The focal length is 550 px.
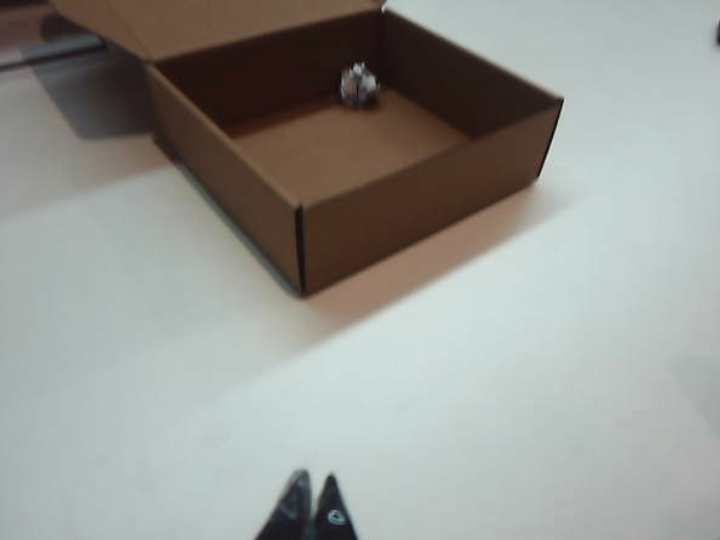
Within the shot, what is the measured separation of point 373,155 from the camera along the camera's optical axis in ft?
1.353

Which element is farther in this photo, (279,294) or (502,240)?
(502,240)

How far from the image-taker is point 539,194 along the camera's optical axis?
15.37 inches

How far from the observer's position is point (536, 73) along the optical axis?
1.716ft

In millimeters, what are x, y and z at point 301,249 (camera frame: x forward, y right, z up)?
(287, -30, 11)

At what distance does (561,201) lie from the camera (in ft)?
1.265

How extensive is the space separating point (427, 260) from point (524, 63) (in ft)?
0.990

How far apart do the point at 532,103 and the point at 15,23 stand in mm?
497

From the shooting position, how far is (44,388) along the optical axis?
0.265m

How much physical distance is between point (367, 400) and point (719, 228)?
0.277 meters

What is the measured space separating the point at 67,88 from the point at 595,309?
1.437 feet

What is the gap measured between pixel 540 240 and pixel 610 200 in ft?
0.247

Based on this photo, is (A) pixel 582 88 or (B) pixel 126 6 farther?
(A) pixel 582 88

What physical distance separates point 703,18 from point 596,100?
28.7 cm

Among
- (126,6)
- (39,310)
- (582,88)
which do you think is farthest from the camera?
(582,88)

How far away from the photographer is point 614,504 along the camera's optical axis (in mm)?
235

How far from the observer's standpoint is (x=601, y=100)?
1.612 feet

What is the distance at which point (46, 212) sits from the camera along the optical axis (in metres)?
0.354

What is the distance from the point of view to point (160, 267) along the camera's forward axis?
324mm

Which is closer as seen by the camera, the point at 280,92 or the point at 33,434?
the point at 33,434

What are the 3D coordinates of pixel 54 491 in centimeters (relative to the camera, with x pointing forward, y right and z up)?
(23.1, -12.6, -9.2)

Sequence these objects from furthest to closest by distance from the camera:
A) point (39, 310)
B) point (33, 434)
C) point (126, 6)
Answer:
point (126, 6) > point (39, 310) > point (33, 434)

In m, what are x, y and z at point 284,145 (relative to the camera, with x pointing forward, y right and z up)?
(0.417, -0.057, 0.093)
